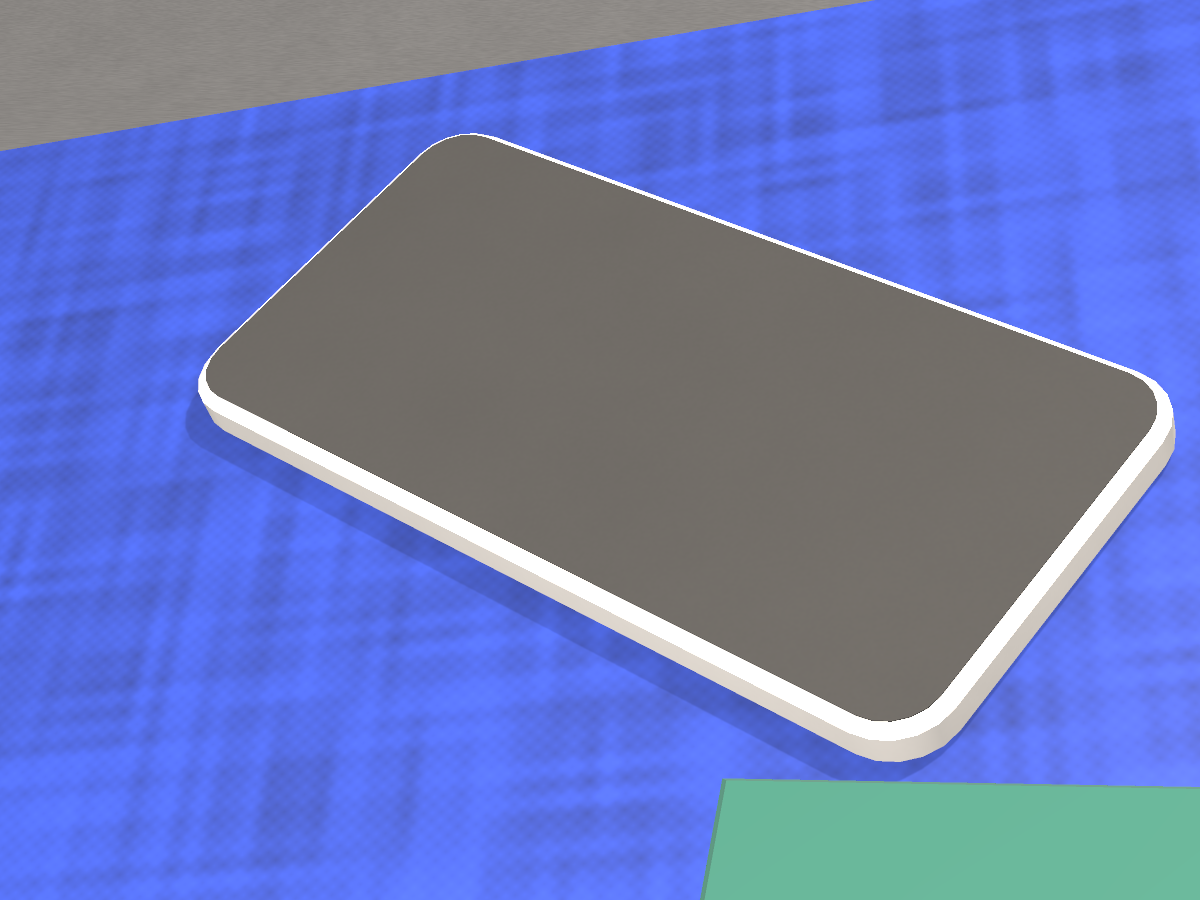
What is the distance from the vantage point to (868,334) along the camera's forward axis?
365 millimetres

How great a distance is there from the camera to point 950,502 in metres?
0.338

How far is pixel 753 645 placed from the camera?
0.330 metres

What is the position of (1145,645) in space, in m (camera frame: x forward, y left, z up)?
(0.323, -0.074, -0.027)

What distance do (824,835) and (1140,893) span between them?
39 millimetres

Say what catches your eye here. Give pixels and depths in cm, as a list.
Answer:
- phone (700, 435): 36.0 cm

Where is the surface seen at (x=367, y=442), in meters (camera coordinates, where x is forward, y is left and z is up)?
(0.377, 0.037, 0.001)

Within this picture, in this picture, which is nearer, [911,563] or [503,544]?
[911,563]

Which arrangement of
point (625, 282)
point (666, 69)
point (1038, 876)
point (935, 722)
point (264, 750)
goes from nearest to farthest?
point (1038, 876) < point (935, 722) < point (264, 750) < point (625, 282) < point (666, 69)

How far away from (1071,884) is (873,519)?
0.076 meters

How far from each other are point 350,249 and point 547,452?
0.220 feet

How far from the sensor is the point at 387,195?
0.418 metres

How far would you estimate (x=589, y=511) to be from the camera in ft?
1.165

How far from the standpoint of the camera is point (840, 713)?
12.56 inches

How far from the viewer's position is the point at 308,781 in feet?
1.132

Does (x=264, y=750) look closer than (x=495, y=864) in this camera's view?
No

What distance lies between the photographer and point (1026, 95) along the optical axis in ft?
1.328

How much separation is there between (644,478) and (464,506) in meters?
0.028
